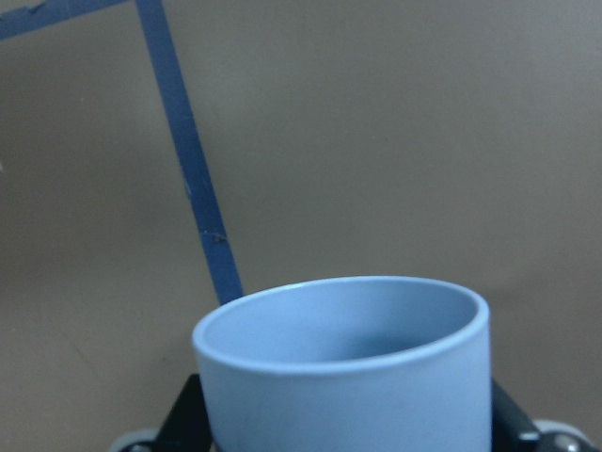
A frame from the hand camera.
What is the Euclidean distance from the gripper fingertips to the pale blue-white cup located at x=348, y=377?

Approximately 6.9 centimeters

